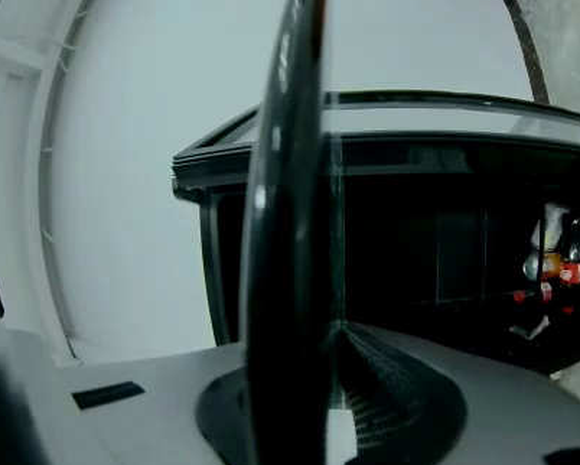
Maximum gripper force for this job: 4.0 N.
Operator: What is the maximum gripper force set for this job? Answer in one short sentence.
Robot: The maximum gripper force is 4.0 N.
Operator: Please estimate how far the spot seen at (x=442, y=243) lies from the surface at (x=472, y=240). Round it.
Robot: 9 cm
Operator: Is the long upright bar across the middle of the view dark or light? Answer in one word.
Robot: Dark
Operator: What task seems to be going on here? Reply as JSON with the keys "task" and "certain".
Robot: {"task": "possibly opening or closing a door", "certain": false}
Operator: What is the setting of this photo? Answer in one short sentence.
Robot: It is an indoor space with a pale wall and a large black cabinet that has bottles at its right side.
